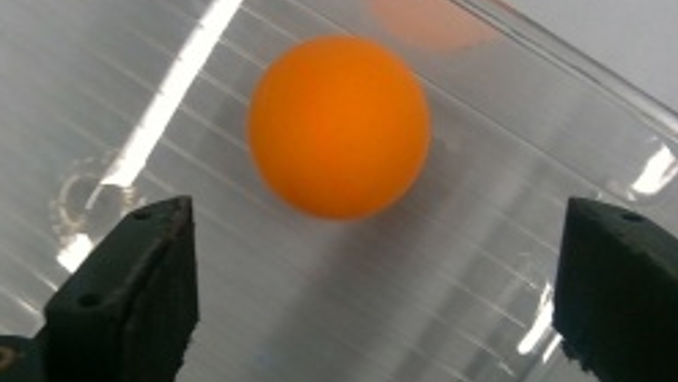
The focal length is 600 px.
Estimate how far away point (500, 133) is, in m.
0.16
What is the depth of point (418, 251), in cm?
16.4
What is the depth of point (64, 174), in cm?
17.4
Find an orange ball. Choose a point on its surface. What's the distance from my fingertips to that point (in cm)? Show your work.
Where the fingertips would meet: at (377, 240), depth ≈ 11.4 cm
Orange ball: at (336, 125), depth ≈ 12.2 cm
Forward = object depth - fingertip depth = 12.2 - 11.4 = 0.8 cm
Right of the fingertips ≈ -0.8 cm
Down from the fingertips ≈ -2.3 cm
Total distance = sqrt(forward^2 + right^2 + down^2) = sqrt(0.8^2 + (-0.8)^2 + (-2.3)^2) = 2.6 cm
